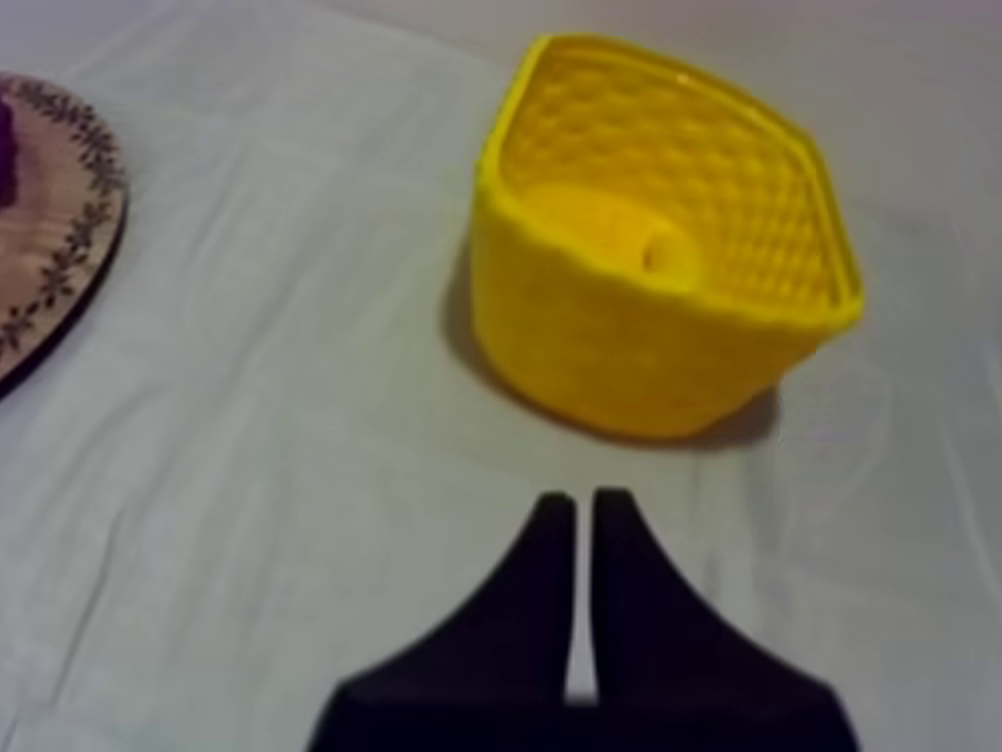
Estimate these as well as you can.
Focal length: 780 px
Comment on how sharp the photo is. The photo is soft and somewhat blurry, with fine details smeared.
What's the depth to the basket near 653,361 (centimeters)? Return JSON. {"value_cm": 31.3}
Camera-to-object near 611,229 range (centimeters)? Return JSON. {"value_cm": 46.7}
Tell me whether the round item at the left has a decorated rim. Yes, its rim has a dark leafy pattern.
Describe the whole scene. A yellow basket with textured inner walls sits on a wrinkled, pale cloth-like surface. Part of a round, light brown item with a dark leafy border shows at the left, with something purple on it. The dark jaws of a gripper reach in from the bottom.
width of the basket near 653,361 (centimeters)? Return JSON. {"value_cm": 16.0}
